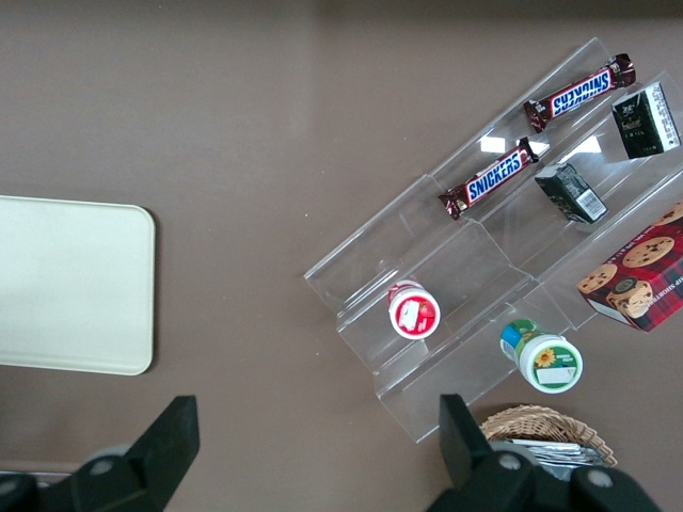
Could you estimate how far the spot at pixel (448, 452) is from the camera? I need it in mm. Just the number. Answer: 129
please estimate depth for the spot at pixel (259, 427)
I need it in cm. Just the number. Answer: 65.1
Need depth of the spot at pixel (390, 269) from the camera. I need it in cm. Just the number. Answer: 60.4
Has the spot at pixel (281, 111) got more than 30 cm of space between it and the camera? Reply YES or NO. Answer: YES.
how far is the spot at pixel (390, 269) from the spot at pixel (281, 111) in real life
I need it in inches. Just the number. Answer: 10.6
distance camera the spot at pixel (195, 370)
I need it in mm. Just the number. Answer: 644
